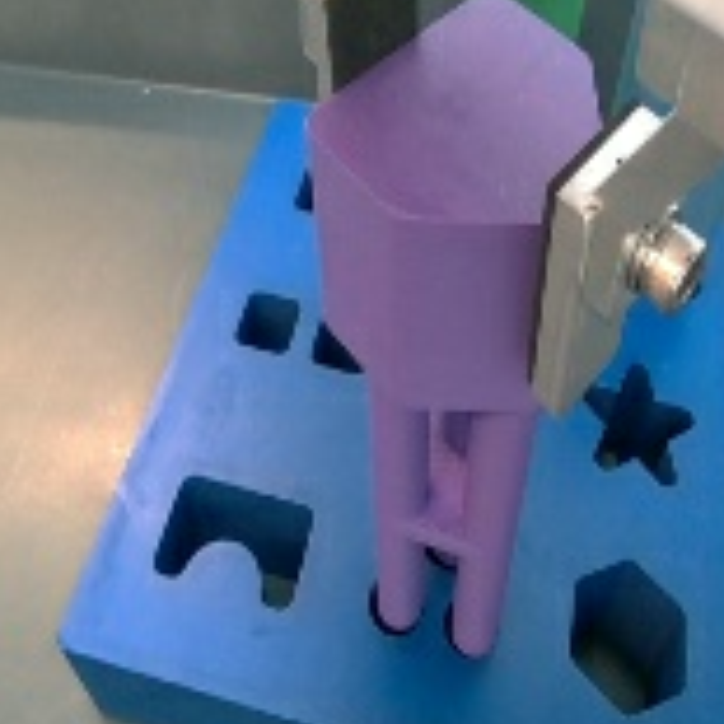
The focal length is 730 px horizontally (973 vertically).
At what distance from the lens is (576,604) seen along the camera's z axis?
26.5 centimetres

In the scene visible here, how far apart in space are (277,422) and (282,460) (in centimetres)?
1.3

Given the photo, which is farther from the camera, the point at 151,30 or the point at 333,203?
the point at 151,30

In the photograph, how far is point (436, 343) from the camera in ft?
0.465

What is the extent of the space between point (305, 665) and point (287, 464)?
0.060m

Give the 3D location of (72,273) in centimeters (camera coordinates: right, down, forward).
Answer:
(-15.1, -3.4, 39.7)

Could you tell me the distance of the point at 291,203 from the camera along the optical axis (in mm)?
347

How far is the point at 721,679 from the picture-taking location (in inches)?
9.17

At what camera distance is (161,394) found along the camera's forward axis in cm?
29.4

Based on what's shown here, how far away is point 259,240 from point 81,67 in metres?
0.216

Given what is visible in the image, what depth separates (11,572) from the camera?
0.315 meters

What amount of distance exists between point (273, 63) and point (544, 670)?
0.330 metres

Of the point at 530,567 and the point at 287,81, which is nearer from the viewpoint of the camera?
the point at 530,567

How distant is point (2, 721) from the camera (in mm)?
285

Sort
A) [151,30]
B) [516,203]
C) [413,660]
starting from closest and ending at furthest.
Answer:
[516,203] → [413,660] → [151,30]

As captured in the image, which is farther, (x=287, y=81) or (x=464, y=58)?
(x=287, y=81)

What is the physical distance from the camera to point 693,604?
0.808 feet

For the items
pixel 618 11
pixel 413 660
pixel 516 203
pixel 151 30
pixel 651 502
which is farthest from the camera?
pixel 151 30

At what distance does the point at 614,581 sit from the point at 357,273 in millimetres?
170

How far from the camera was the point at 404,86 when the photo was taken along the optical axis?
0.139m

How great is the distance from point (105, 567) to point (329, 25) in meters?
0.181

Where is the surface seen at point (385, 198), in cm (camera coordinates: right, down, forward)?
(0.4, -2.1, 12.5)

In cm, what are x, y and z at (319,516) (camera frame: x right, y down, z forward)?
(-1.5, 4.2, 26.7)
